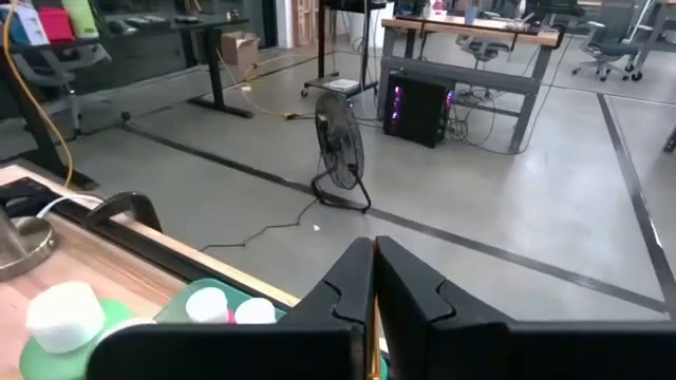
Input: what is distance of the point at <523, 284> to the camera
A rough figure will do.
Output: ~5 ft
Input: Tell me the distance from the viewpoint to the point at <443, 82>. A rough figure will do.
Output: ~8 ft
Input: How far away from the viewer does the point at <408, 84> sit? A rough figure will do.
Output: ~8 ft
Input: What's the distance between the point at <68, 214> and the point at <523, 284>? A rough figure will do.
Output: ~5 ft
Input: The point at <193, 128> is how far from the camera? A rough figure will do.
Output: ~9 ft
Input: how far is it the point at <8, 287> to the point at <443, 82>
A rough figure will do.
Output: ~8 ft
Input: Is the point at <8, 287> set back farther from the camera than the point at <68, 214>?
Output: No
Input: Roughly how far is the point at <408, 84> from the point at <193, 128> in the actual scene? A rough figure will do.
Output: ~6 ft
